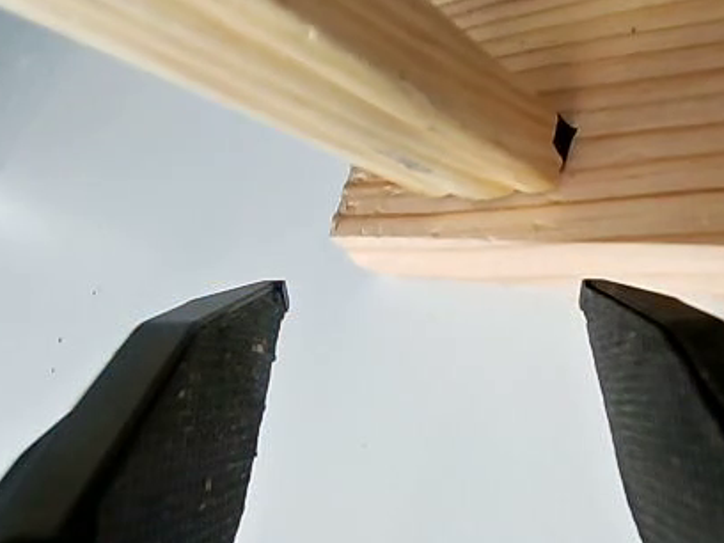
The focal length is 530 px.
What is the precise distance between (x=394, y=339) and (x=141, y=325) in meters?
0.095

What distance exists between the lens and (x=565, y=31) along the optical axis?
0.138m

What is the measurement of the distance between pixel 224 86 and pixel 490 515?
0.349 feet

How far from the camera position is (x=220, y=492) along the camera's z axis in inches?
3.08

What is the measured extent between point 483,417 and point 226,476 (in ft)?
0.242

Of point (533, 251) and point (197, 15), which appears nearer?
point (197, 15)

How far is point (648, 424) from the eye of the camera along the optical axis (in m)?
0.070

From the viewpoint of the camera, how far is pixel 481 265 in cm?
13.9

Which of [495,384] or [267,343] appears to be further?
[495,384]

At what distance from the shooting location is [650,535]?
7.0 centimetres

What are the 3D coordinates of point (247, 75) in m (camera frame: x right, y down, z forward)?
(-0.016, -0.028, 0.077)

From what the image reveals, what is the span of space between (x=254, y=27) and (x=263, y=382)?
0.056 m

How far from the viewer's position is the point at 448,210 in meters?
0.135

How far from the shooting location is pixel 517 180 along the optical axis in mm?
115

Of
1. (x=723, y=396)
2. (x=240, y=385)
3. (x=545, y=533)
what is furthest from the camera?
(x=545, y=533)

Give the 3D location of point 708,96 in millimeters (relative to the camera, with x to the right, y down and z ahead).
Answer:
(73, -37, 106)

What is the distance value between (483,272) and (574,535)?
2.53 inches

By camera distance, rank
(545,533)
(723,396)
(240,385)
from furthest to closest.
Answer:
(545,533) > (240,385) > (723,396)

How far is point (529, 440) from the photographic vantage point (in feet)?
0.408

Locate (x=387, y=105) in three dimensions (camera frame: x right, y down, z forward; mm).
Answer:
(4, -26, 85)

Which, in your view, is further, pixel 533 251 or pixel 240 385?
pixel 533 251

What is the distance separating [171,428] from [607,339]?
64mm

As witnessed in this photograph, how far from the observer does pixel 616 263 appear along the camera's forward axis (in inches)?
4.46
